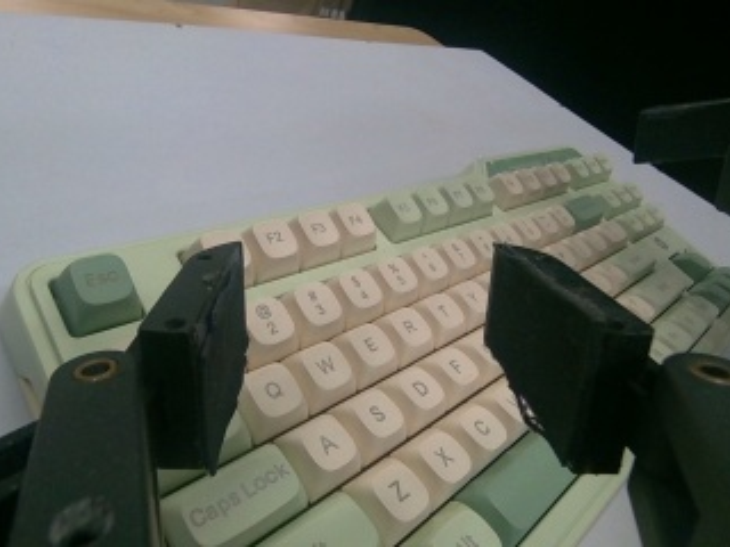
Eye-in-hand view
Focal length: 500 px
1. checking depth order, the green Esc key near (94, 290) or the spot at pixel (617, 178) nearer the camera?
The green Esc key near (94, 290)
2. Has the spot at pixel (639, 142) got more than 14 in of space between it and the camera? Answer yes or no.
No
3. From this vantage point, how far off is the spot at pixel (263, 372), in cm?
13.0 cm
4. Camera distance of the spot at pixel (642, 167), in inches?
19.8 in
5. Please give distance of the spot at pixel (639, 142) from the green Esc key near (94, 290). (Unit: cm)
22.9 cm
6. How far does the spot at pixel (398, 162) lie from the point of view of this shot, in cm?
32.2 cm
